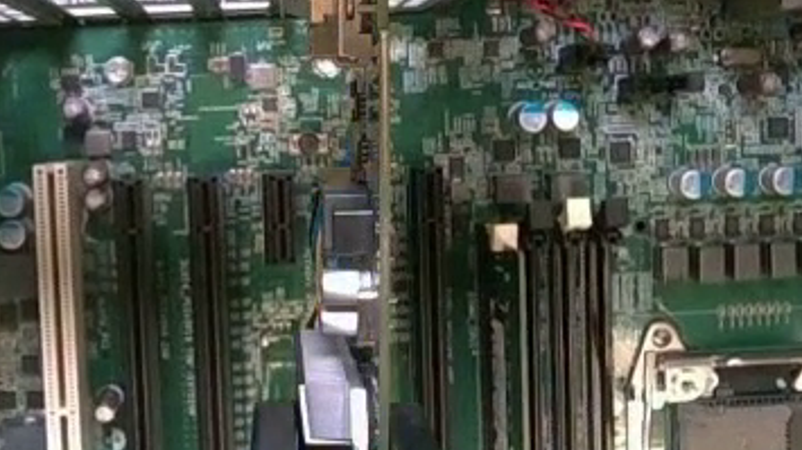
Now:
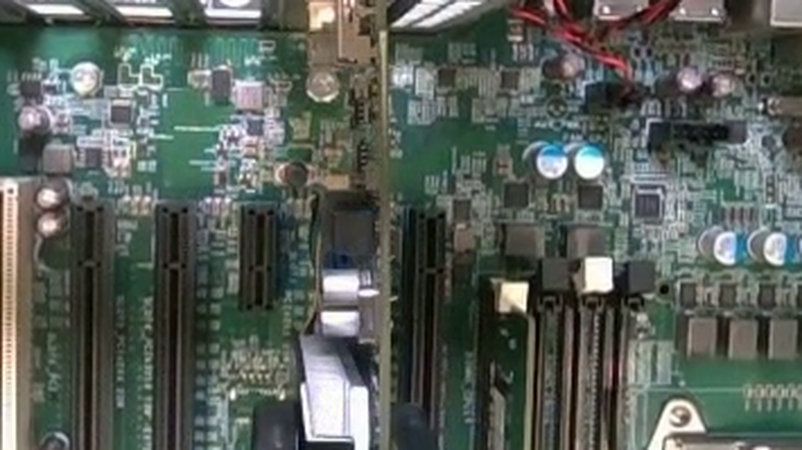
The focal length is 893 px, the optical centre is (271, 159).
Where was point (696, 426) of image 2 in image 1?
[677, 345]
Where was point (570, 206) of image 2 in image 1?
[552, 157]
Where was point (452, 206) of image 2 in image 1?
[448, 164]
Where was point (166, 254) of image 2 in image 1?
[198, 220]
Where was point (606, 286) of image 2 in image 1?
[586, 222]
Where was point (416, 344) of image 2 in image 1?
[423, 287]
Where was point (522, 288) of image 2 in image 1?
[513, 228]
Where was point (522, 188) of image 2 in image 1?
[509, 144]
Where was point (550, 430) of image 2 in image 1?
[547, 356]
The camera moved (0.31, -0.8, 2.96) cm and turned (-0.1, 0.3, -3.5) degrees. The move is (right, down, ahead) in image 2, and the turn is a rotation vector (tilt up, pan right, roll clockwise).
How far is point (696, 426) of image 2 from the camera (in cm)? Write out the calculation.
In image 1: (677, 345)
Lens distortion: small
Without the rotation = (677, 345) rotated by (0.1, -0.3, 3.5) degrees = (659, 367)
Parallax in y = 367 - 426 = -59 px
Pixels from centre = 367 - 159 = 208 px
Depth = (focal length * move down - pixels from centre * move ahead) / parallax = (893 * (-0.8) - 208 * 2.96) / (-59) = (-714.4 - 615.68) / (-59) = -1330.08 / (-59) = 22.5 cm
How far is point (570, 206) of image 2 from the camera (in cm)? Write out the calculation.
In image 1: (552, 157)
Lens distortion: small
Without the rotation = (552, 157) rotated by (0.1, -0.3, 3.5) degrees = (547, 172)
Parallax in y = 172 - 206 = -34 px
Pixels from centre = 172 - 159 = 13 px
Depth = (focal length * move down - pixels from centre * move ahead) / parallax = (893 * (-0.8) - 13 * 2.96) / (-34) = (-714.4 - 38.48) / (-34) = -752.88 / (-34) = 22.1 cm
